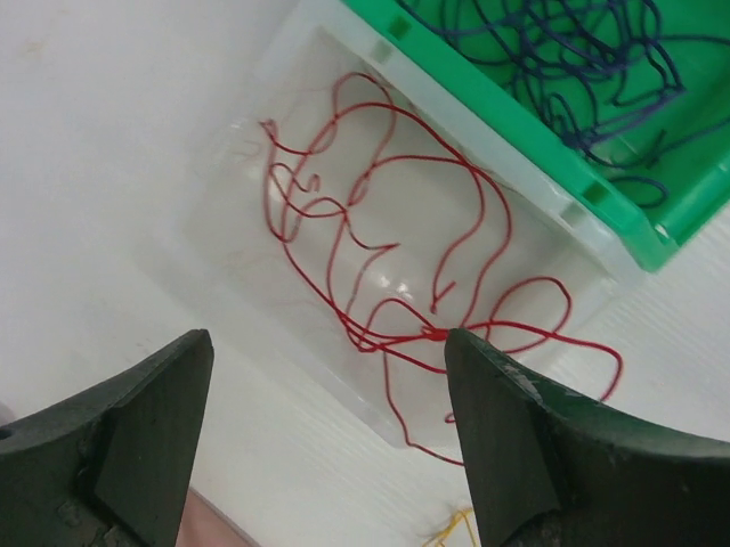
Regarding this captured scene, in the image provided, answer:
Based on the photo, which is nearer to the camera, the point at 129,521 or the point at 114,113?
the point at 129,521

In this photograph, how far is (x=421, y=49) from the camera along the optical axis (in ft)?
0.562

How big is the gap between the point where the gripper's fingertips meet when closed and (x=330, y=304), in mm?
131

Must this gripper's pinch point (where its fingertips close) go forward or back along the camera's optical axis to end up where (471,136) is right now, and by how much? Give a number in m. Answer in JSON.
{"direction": "forward", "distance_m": 0.028}

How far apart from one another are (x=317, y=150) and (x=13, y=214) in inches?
7.95

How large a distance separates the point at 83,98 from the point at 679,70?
1.002 feet

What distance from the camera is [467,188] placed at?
25.5cm

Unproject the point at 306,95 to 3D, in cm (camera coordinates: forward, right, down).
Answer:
(25.4, -3.1, -9.3)

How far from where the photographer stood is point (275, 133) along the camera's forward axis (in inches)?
10.28

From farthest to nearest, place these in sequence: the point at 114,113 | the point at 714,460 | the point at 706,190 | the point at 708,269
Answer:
the point at 114,113 > the point at 708,269 > the point at 706,190 > the point at 714,460

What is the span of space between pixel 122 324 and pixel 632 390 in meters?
0.298

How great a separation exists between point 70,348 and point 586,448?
33.2 centimetres

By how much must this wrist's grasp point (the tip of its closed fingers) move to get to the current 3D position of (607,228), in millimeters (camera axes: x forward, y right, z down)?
(29, 96, -35)

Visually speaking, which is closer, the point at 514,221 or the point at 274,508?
the point at 514,221

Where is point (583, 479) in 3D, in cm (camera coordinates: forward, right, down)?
(6.9, 3.0, 2.8)

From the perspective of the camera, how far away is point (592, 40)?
228mm

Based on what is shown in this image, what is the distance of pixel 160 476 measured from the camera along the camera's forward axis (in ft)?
0.328

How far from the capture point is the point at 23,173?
288 mm

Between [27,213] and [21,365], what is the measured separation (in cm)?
10.7

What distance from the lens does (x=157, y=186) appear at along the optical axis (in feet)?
0.912

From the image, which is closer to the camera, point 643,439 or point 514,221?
point 643,439

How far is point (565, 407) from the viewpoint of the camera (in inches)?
3.43

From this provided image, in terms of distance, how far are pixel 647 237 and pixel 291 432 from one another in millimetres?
219

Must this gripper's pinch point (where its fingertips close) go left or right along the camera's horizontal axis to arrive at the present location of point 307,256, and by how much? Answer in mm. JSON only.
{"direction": "left", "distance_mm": 21}

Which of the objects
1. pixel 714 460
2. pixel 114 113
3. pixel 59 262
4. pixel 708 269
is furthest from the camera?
pixel 59 262

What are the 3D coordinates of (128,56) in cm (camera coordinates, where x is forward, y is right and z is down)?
(26.3, -13.1, -12.0)

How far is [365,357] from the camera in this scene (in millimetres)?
283
